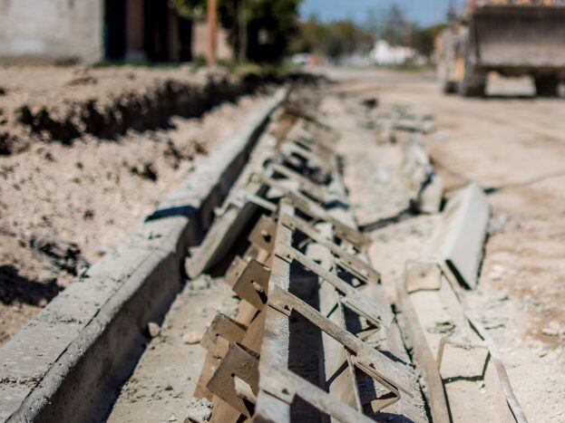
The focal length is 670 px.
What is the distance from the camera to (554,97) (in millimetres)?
19270

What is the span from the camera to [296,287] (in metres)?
4.30

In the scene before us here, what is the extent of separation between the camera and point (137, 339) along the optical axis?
3.96 m

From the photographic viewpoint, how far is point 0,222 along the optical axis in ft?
15.5

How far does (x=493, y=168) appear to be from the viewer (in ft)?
27.4

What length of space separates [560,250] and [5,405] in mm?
4017

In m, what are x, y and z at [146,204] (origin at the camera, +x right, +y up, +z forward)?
(-1.30, 0.07, 6.41)

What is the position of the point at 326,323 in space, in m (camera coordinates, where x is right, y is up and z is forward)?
(0.18, -0.47, 2.82)

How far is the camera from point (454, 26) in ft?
68.7

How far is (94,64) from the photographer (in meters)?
15.3

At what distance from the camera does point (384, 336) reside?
3566mm

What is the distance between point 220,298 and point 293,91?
45.1 ft

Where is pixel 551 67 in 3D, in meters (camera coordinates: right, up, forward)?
(6.79, 3.64, 16.87)

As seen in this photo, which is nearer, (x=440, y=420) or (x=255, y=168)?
(x=440, y=420)

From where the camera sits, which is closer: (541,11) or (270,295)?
(270,295)

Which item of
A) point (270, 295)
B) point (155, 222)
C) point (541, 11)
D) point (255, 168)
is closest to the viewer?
point (270, 295)

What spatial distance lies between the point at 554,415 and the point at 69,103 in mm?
5776

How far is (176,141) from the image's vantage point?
9457 mm

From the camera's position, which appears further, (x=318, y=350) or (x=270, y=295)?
(x=318, y=350)

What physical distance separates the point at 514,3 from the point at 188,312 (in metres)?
16.9

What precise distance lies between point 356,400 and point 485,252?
3.04 meters

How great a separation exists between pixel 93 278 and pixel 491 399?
2272 mm

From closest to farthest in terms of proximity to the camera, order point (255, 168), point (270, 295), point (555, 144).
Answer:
point (270, 295), point (255, 168), point (555, 144)
